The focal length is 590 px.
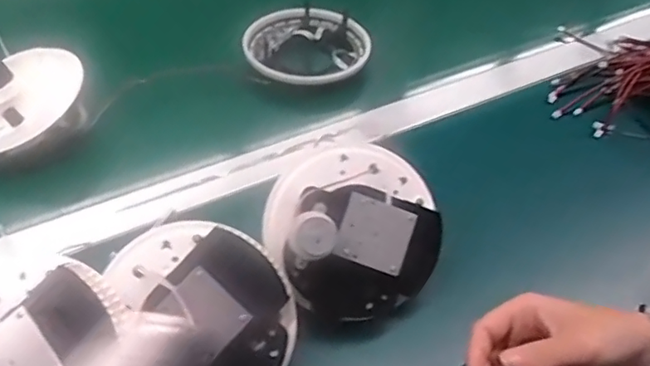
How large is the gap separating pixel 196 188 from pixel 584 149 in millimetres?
373

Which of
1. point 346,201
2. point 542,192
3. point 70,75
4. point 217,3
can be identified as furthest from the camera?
point 217,3

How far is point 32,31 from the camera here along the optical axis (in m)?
1.161

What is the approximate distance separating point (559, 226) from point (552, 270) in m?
0.055

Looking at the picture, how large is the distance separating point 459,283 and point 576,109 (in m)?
0.223

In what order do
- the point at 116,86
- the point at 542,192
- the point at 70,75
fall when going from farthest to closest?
the point at 116,86 → the point at 542,192 → the point at 70,75

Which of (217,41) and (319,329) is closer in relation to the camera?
(319,329)

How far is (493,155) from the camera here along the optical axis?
593 mm

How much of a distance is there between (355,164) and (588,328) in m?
0.182

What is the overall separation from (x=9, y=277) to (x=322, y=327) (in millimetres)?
208

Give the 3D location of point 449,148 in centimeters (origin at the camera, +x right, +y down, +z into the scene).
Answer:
(12.4, -3.4, 59.4)

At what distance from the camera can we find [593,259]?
0.641m

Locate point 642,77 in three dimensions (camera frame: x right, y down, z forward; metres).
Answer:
(0.315, -0.104, 0.602)

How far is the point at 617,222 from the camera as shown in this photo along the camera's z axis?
0.614 meters

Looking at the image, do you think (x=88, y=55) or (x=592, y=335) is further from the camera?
(x=88, y=55)

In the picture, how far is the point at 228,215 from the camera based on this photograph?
48.7cm

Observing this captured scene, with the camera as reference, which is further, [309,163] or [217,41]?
[217,41]

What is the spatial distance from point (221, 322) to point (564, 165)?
403 millimetres

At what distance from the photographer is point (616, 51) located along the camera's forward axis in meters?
0.648

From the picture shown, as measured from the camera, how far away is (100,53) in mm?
1160

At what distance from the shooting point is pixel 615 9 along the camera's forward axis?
1.561 m

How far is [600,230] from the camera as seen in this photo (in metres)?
0.622

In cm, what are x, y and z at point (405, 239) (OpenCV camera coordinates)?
(5.4, 3.8, 39.9)
